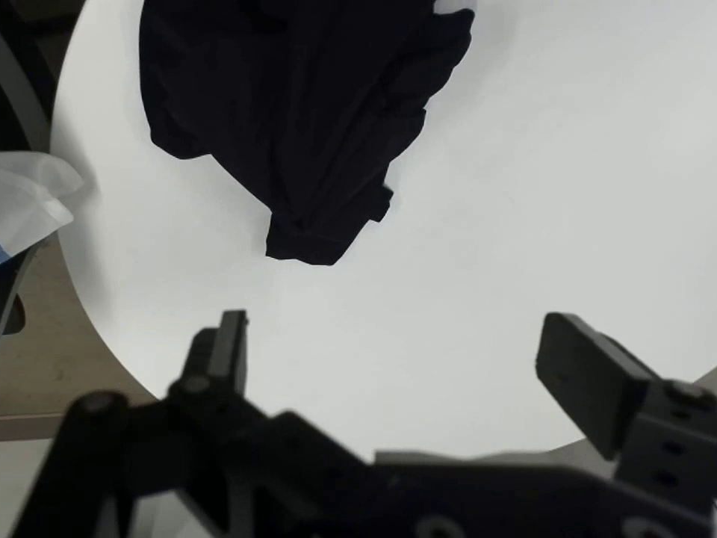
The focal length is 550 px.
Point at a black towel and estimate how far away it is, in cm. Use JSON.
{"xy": [289, 83], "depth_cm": 46.3}
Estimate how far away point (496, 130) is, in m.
0.536
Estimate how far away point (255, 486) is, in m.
0.095
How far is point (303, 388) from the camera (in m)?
0.769
